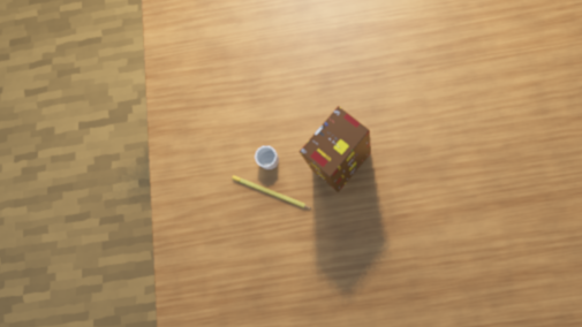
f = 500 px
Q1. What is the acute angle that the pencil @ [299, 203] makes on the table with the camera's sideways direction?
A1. roughly 23°

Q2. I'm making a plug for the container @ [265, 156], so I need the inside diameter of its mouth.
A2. roughly 33 millimeters

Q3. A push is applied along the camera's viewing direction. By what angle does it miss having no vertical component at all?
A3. roughly 75°

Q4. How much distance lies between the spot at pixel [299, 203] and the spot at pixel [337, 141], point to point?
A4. roughly 177 millimeters

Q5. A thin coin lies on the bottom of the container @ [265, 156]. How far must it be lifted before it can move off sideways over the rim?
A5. roughly 27 millimeters

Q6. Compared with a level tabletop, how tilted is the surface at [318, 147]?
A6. roughly 0°

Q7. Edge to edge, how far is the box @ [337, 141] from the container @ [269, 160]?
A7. roughly 60 millimeters

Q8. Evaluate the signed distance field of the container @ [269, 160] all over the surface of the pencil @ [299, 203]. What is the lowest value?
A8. roughly 31 millimeters

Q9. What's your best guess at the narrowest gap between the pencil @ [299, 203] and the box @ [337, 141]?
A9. roughly 49 millimeters

